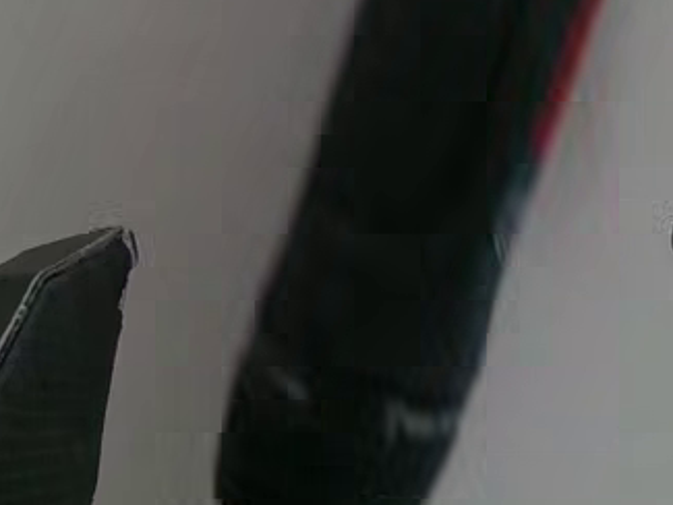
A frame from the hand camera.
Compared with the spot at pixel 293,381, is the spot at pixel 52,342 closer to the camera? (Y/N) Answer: Y.
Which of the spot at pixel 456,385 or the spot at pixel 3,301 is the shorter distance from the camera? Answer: The spot at pixel 3,301.
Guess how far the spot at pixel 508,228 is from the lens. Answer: Roughly 134mm.
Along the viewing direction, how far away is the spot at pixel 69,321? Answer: Roughly 83mm.
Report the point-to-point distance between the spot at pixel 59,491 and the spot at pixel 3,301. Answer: Roughly 19mm.
